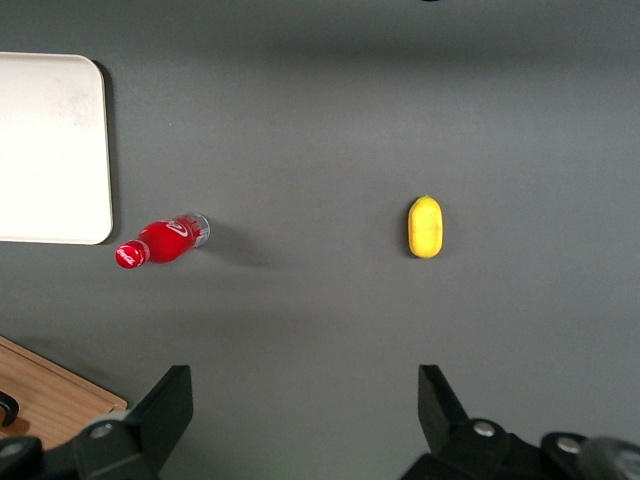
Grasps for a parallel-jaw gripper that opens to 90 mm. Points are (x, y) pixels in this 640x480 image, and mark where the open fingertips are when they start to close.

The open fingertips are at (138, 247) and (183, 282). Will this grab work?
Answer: No

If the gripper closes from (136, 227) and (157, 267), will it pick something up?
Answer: Yes

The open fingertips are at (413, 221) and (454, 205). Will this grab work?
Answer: No

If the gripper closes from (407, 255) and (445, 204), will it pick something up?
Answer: Yes

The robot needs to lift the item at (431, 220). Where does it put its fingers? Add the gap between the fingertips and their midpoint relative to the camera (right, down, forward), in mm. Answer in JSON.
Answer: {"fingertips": [[400, 226], [444, 225]], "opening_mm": 63, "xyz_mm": [139, -21, 548]}

